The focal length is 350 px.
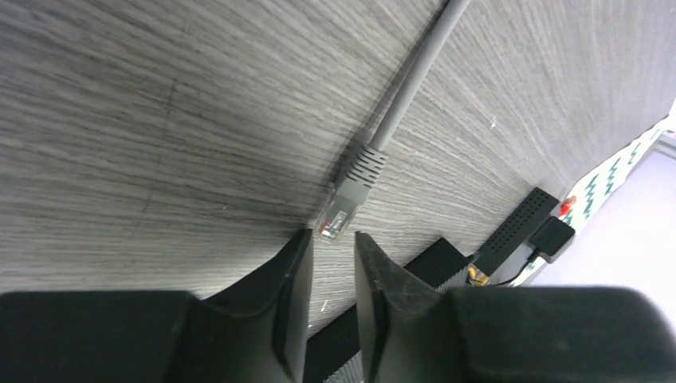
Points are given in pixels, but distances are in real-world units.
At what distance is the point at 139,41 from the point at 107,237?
5.4 cm

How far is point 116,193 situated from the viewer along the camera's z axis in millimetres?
89

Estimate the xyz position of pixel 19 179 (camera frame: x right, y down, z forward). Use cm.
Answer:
(-6.9, -0.3, 7.4)

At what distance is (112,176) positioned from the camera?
3.36 inches

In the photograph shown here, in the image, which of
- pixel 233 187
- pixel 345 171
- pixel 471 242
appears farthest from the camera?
pixel 471 242

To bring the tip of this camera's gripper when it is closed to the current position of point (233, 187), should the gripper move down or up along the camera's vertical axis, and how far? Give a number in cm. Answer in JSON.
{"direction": "up", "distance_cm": 2.0}

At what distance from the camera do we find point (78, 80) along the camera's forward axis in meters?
0.070

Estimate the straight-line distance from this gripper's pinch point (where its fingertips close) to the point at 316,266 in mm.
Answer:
32

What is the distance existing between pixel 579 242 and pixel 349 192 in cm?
94.3

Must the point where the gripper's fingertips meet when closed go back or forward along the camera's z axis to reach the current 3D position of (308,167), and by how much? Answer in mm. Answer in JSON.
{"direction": "back", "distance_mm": 23}

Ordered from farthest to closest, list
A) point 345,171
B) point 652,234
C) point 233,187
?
1. point 652,234
2. point 345,171
3. point 233,187

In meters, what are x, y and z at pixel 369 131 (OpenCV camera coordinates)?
(0.012, -0.024, 0.135)

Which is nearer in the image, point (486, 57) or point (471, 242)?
point (486, 57)

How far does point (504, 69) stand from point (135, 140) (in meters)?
0.163

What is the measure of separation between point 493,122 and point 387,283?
5.85 inches

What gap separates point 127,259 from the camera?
0.337 feet

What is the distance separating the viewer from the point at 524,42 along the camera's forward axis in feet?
0.540

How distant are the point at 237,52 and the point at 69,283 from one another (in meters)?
0.080

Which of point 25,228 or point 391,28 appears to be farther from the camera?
point 391,28

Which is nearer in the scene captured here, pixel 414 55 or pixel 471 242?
pixel 414 55

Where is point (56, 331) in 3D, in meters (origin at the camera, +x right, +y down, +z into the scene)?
(-0.026, 0.013, 0.031)

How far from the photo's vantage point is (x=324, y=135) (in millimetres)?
121

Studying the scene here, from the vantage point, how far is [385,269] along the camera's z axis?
0.094 metres

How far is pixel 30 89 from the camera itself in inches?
2.60

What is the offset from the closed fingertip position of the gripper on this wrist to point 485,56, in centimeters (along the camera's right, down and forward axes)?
(6.8, -7.8, 0.2)

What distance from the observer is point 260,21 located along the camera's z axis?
0.084 m

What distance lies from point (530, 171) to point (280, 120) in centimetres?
26.3
